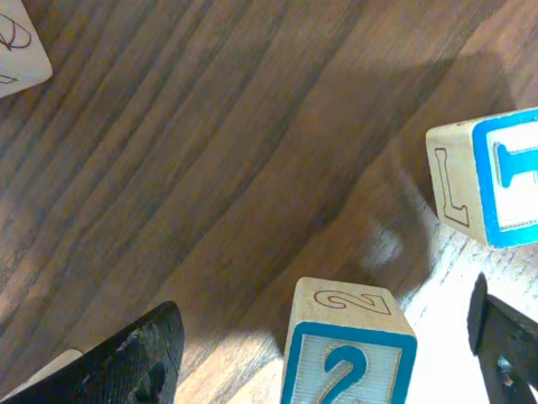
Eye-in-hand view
Turned a quarter turn counterclockwise, would the cube at pixel 8,63 sit above the block at pixel 519,164 in the picture?

No

Which half of the frame is the better place to drop a tool that must not touch the block at pixel 519,164, right or left?

Left

